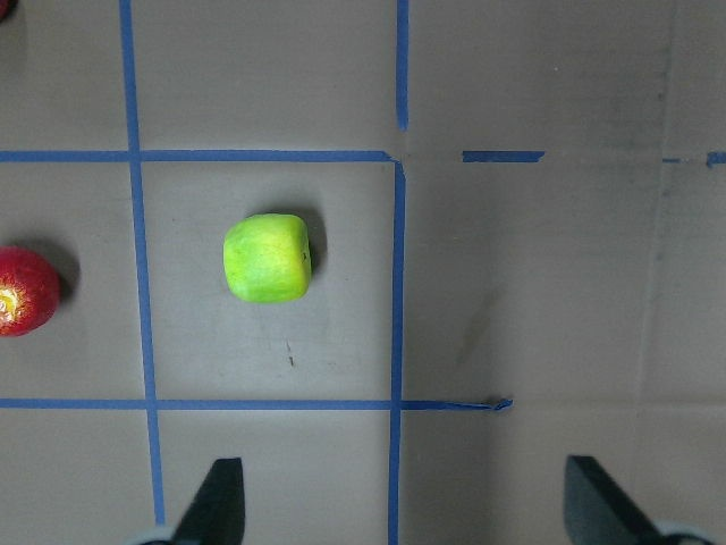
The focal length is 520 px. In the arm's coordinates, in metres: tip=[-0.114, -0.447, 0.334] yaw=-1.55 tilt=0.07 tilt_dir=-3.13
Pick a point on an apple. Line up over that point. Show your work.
Apple: at (28, 278)
Spot straight below the gripper: (379, 273)
Error right in the image ≈ -0.296 m
Error up in the image ≈ 0.008 m
Image right, in the arm's axes = (cos(yaw), sin(yaw)) = (cos(-1.55), sin(-1.55)) = (0.021, -1.000)
Image up, in the arm's axes = (-sin(yaw), cos(yaw)) = (1.000, 0.021)
Move = error right × image right + error up × image up = -0.296 × (0.021, -1.000) + 0.008 × (1.000, 0.021) = (0.002, 0.296) m
New position = tip + move = (-0.114, -0.447) + (0.002, 0.296) = (-0.112, -0.151) m
Length of the move = √(0.002² + 0.296²) = 0.296 m
Lined up before the move (within 0.02 m)? 0.296 ≥ 0.02, so no
